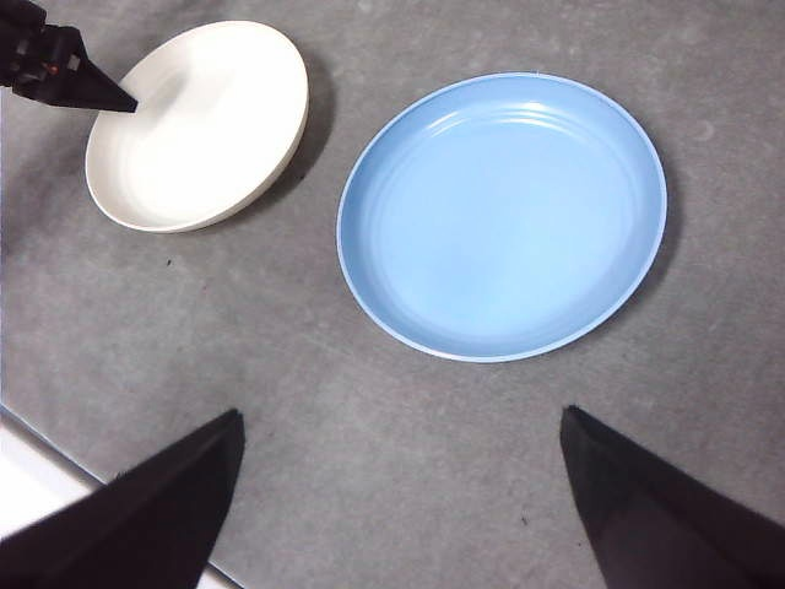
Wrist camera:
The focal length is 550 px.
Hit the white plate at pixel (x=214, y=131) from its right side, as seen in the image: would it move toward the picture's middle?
no

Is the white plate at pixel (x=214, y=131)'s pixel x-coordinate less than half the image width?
yes

